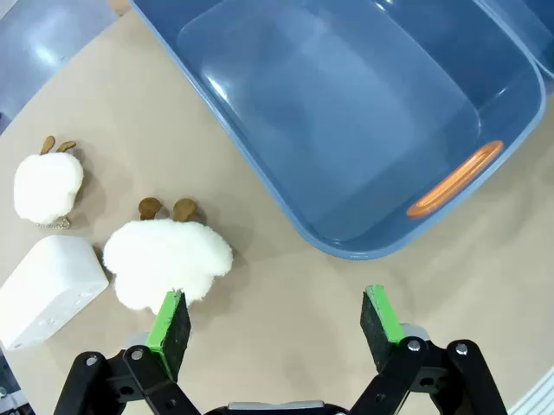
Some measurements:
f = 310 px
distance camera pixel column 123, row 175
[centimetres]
26.7 cm
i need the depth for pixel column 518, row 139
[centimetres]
14.0 cm
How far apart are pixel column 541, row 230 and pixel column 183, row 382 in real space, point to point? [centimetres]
36.0 cm
